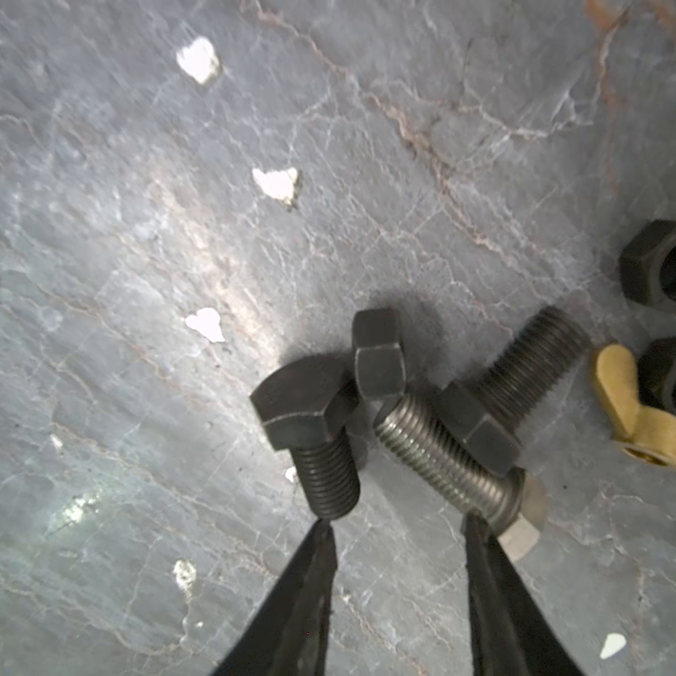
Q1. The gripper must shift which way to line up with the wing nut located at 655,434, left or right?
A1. Going by the photo, right.

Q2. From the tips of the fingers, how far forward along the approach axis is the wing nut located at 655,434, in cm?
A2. That'd be 1.8 centimeters.

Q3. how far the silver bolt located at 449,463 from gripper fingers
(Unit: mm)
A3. 22 millimeters.

